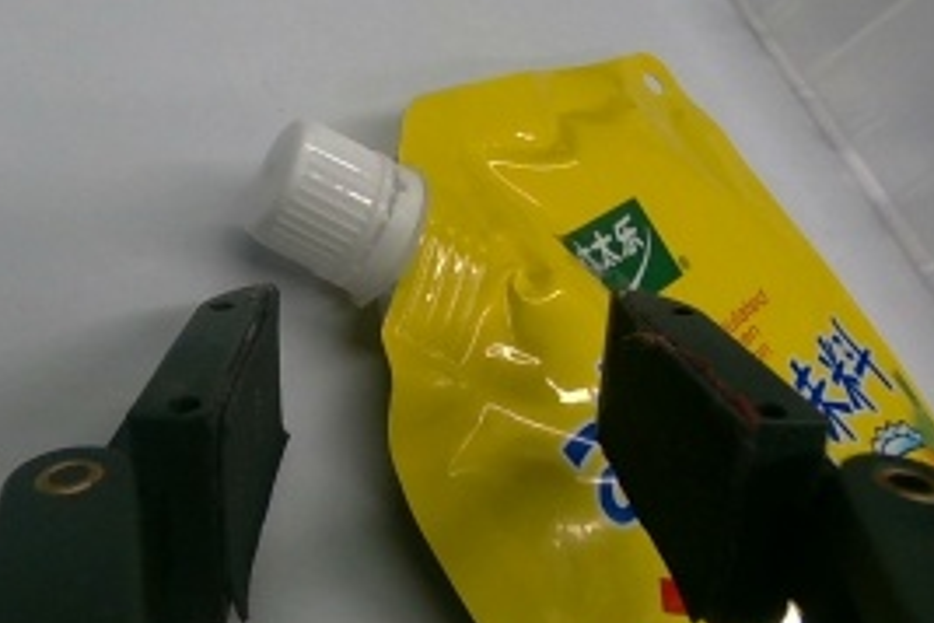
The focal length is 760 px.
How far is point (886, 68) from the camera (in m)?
0.24
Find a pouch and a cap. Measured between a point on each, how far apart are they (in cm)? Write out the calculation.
Pouch: at (505, 376), depth ≈ 10.4 cm
Cap: at (330, 208), depth ≈ 11.6 cm
Difference in the image plane ≈ 3.5 cm
Depth difference = 11.6 - 10.4 = 1.2 cm
Total distance = √(difference in the image plane² + depth difference²) = √(3.5² + 1.2²) = 3.7 cm
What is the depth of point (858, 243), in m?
0.24
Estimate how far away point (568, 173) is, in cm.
15.7
